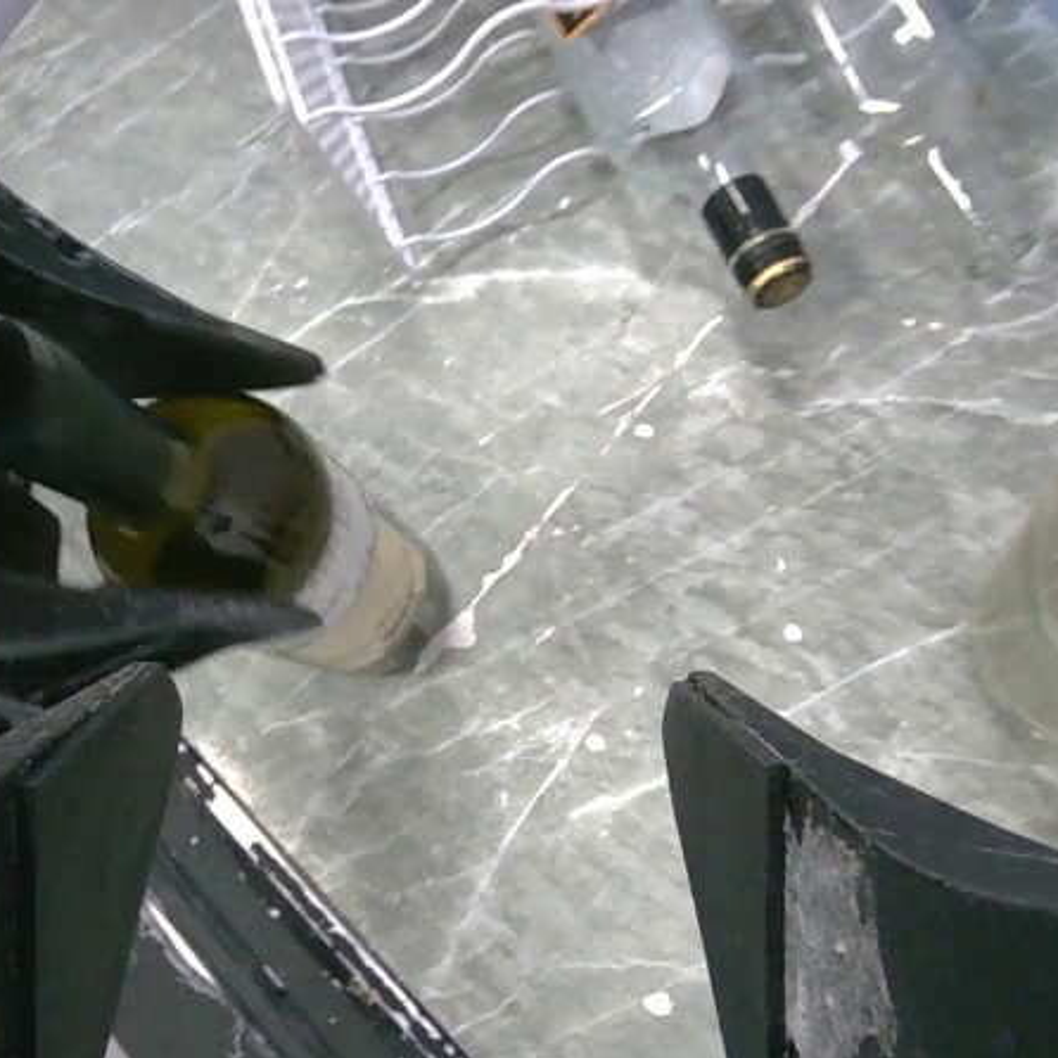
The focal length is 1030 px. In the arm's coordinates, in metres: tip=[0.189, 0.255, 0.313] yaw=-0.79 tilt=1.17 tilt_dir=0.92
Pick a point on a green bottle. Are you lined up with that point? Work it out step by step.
Green bottle: at (255, 511)
Where the gripper would land if lowered straight down: (673, 799)
Gap right in the picture ~ -0.089 m
Gap up in the picture ~ 0.072 m
Picture right, in the arm's axes = (cos(yaw), sin(yaw)) = (cos(-0.79), sin(-0.79)) = (0.704, -0.710)
Picture up, in the arm's axes = (-sin(yaw), cos(yaw)) = (0.710, 0.704)
Move = gap right * picture right + gap up * picture up = -0.089 * (0.704, -0.710) + 0.072 * (0.710, 0.704) = (-0.012, 0.114) m
Target = tip + move = (0.189, 0.255) + (-0.012, 0.114) = (0.177, 0.369) m
Distance to move = sqrt((-0.012)**2 + 0.114**2) = 0.115 m
Lined up (within 0.02 m)? 0.115 >= 0.02, so no
